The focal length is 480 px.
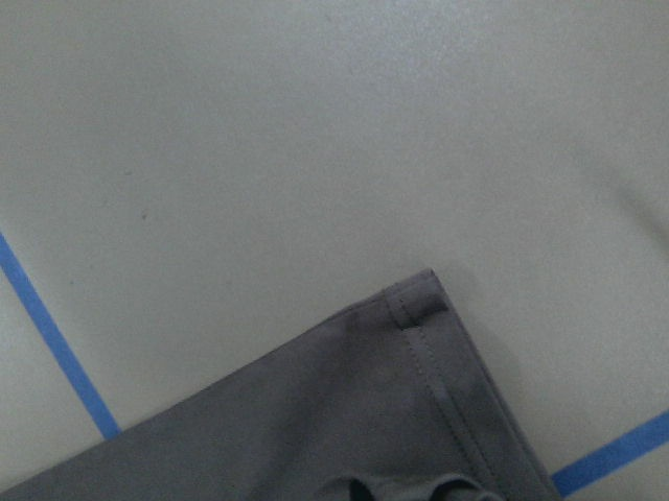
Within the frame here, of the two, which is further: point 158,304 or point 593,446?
point 158,304

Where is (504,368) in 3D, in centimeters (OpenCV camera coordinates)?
(6.4, 4.6, 18.5)

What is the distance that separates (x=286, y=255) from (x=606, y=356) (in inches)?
5.07

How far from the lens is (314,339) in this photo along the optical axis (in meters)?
0.201

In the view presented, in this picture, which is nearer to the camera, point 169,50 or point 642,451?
point 642,451

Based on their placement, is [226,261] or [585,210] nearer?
[585,210]

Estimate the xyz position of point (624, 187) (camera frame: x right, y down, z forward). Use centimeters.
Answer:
(10.5, -2.3, 17.6)

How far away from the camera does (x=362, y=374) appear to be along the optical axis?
0.197 metres

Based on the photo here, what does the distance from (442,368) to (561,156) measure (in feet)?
0.304

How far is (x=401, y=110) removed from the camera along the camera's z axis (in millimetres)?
193

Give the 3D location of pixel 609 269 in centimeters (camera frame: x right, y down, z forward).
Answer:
(10.1, 0.8, 17.7)

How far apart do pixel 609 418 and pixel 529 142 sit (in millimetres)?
107

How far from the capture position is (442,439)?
189 millimetres

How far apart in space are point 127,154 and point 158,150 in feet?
0.052

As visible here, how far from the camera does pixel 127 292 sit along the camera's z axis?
222 millimetres

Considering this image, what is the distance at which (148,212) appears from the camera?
8.59 inches

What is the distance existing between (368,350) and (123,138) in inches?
5.70

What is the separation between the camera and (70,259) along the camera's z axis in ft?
0.747

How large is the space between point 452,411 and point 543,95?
0.412 feet

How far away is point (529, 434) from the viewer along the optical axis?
184 millimetres

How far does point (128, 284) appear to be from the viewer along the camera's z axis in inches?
8.72
